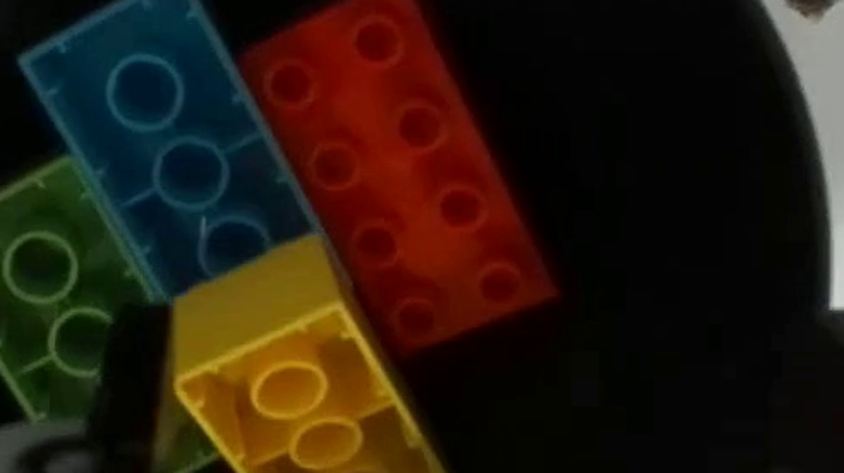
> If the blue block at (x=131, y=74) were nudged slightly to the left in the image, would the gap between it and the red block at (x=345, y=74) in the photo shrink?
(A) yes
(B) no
B
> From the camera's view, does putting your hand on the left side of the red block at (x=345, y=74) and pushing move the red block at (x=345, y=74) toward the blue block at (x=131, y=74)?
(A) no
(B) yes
A
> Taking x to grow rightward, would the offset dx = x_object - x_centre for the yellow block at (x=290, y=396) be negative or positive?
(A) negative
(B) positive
A
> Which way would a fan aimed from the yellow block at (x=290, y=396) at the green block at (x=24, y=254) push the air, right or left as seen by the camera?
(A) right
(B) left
B
